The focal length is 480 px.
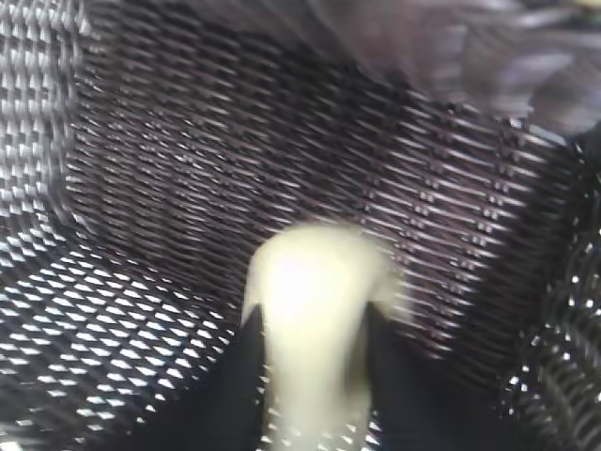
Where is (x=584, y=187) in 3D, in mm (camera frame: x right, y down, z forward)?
(112, -11, 195)

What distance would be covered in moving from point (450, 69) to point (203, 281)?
160mm

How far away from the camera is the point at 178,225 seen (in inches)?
10.09

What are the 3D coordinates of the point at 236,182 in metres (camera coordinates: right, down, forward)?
(-0.033, -0.016, 0.241)

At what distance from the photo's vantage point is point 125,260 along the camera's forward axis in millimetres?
268

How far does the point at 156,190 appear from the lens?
0.257 meters

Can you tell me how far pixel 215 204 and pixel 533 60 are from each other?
156mm

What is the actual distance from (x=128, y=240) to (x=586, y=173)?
0.735 ft

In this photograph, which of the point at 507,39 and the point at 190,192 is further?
the point at 190,192

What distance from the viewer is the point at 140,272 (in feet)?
0.873

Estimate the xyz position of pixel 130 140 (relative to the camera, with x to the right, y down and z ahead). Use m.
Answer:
(-0.090, -0.039, 0.254)

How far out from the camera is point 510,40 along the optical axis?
0.618 feet

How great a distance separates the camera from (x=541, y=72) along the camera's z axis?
7.40 inches

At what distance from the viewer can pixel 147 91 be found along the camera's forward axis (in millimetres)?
245

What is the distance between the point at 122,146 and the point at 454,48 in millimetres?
170

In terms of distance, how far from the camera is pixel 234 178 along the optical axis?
0.241 meters

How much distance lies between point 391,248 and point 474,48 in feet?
0.298

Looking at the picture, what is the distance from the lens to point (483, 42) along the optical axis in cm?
19.1
